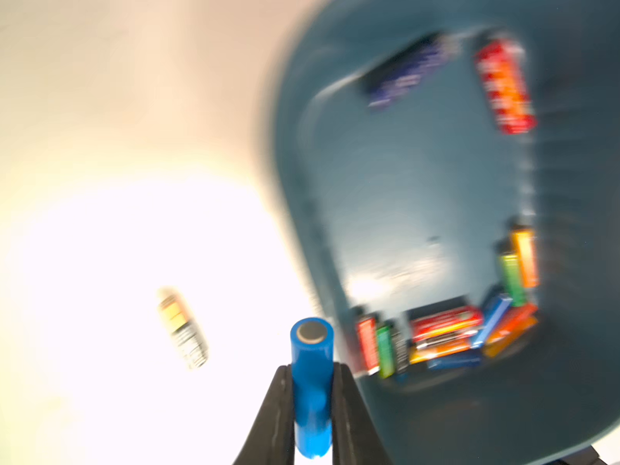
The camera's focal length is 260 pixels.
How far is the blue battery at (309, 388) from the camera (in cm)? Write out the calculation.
True size ~ 1.1 cm
Opposite edges: (294, 388), (331, 388)
Size in pixels = 331 - 294 = 37 px
Depth = focal length * true size / size in pixels = 260 * 1.1 / 37 = 7.7 cm
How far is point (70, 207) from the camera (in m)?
0.15
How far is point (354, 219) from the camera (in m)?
0.17
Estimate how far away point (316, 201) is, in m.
0.16
